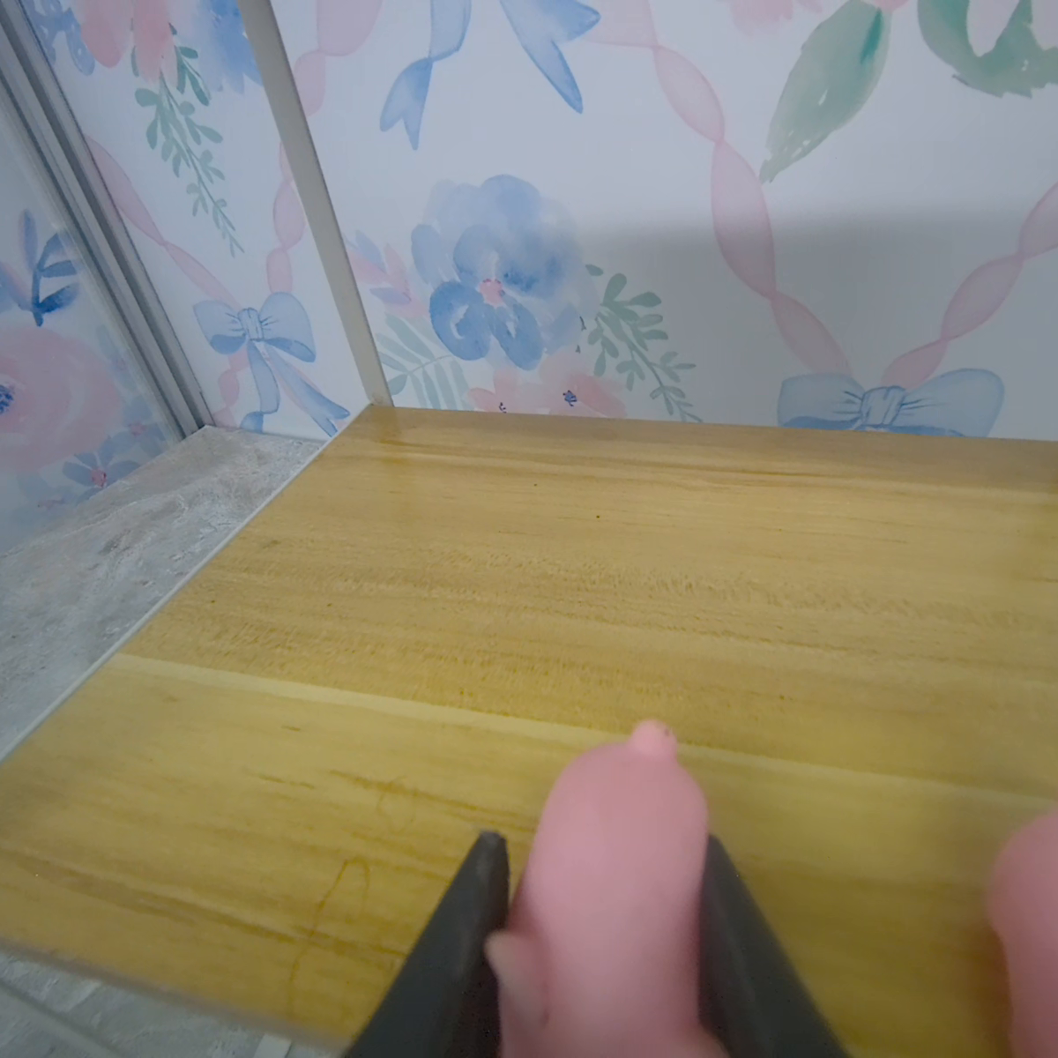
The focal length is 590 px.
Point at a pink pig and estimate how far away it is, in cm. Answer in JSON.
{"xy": [592, 953], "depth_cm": 7.2}
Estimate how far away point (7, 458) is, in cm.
52.8
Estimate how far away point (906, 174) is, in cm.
34.9
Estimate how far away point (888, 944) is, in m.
0.099
